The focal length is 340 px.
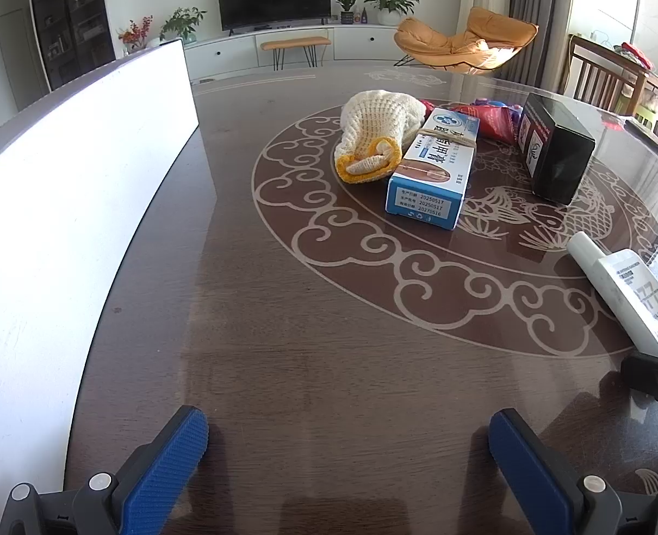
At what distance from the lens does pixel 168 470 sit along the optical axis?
7.2cm

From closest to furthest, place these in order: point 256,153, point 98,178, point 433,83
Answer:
1. point 98,178
2. point 256,153
3. point 433,83

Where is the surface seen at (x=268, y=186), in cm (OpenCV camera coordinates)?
(-3.8, -5.2, 20.7)

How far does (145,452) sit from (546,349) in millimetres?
154

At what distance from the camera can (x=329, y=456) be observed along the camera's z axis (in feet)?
0.316

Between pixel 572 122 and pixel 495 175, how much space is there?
74 millimetres

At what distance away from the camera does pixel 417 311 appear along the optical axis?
136 millimetres

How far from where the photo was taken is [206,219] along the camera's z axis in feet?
0.615

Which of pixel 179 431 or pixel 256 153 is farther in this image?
pixel 256 153

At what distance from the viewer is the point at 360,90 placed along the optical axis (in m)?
0.357

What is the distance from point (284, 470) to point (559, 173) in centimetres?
22.6

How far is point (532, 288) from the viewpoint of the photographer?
143 mm

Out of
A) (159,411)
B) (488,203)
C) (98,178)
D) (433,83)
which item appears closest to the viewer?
(159,411)

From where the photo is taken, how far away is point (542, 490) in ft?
0.186

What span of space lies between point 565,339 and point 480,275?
52mm

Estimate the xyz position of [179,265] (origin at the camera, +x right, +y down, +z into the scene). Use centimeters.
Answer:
(-7.8, -0.3, 16.1)

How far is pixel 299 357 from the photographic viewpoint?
0.123 m

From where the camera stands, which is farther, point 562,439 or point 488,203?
point 488,203

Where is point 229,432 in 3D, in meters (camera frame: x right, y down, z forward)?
(-0.036, 0.056, 0.103)

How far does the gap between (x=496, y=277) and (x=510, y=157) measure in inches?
6.05

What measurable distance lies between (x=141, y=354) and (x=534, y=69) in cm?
272.8

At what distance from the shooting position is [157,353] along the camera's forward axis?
126mm

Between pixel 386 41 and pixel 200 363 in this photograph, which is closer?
pixel 200 363
